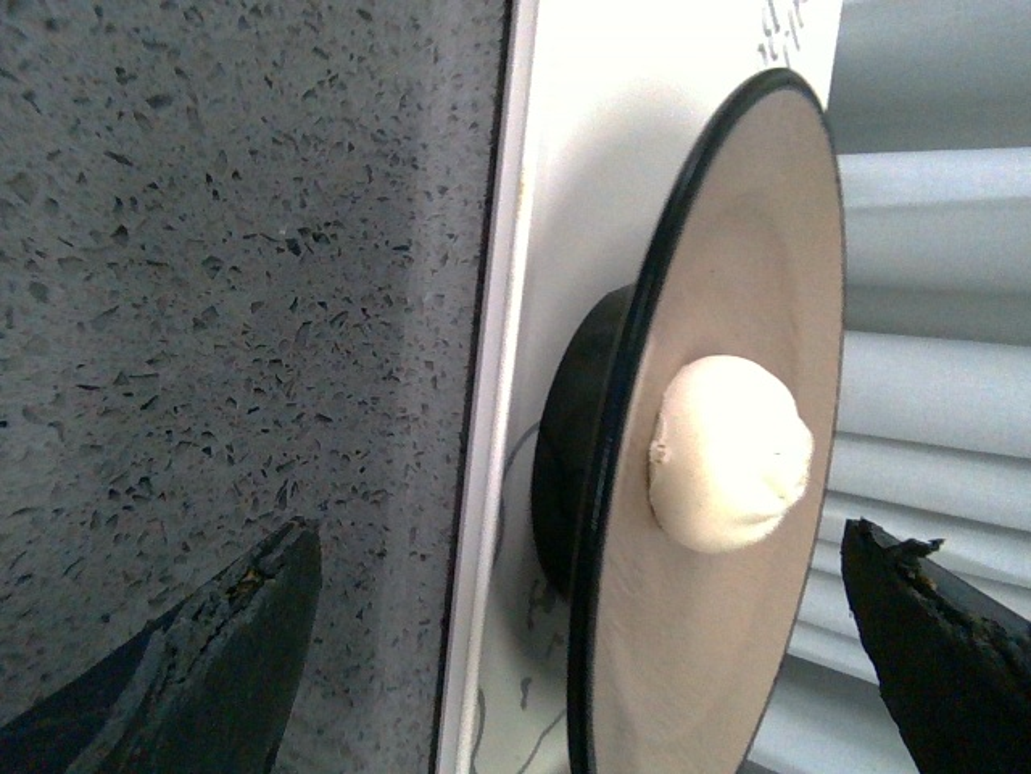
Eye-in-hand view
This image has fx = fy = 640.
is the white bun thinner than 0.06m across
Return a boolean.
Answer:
True
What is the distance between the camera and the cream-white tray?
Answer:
0.204m
